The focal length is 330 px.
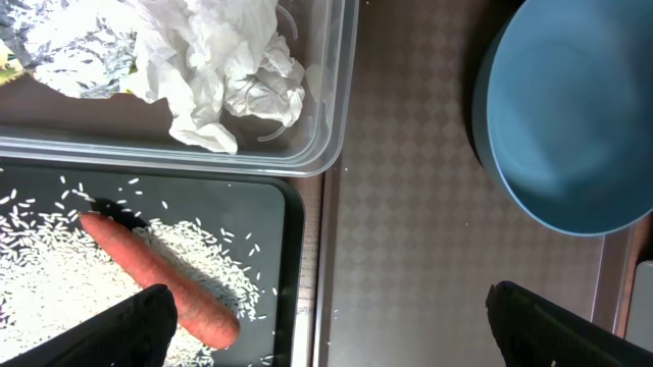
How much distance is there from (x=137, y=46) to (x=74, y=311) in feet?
0.622

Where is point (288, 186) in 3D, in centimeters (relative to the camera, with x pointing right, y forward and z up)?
(-3.1, 25.2, -0.2)

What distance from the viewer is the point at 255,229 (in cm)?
25.2

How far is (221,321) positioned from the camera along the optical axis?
0.755ft

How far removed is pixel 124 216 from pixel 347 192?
16.2cm

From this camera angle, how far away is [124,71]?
183mm

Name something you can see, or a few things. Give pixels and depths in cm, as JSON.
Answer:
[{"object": "black tray", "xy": [278, 219], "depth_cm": 25.4}]

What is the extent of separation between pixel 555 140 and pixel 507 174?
0.058 m

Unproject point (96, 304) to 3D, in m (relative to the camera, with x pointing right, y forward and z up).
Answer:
(-0.166, 0.234, -0.086)

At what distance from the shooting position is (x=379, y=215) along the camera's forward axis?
0.271 meters

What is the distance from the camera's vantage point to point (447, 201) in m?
0.282

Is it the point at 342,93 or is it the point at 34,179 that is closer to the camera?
the point at 342,93

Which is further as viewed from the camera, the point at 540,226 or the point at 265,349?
the point at 540,226

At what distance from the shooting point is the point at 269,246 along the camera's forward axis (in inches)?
10.05

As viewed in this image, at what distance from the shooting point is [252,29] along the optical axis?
0.182m

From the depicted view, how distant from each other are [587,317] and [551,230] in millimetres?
106

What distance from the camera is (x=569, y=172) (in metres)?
0.297

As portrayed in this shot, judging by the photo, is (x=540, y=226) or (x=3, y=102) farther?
(x=540, y=226)
